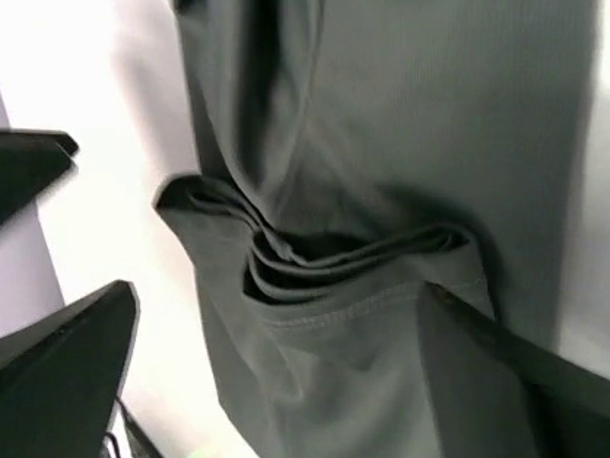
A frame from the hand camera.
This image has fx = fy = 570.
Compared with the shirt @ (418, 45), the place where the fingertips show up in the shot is lower.
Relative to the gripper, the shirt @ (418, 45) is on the right.
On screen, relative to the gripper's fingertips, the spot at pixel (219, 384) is lower.
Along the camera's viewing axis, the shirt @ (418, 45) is 17.8 centimeters out.
